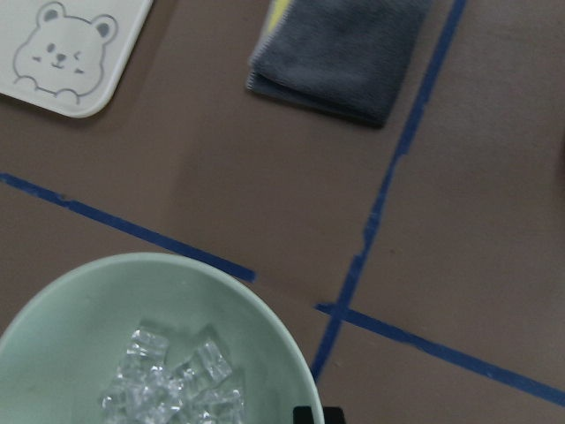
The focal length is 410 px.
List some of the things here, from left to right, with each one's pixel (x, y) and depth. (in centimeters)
white bear tray: [67, 57]; 38.8 cm
clear plastic cube: [146, 351]; 20.3 cm
clear plastic cube: [207, 367]; 20.3 cm
clear plastic cube: [217, 406]; 20.3 cm
dark gray cloth: [348, 58]; 32.2 cm

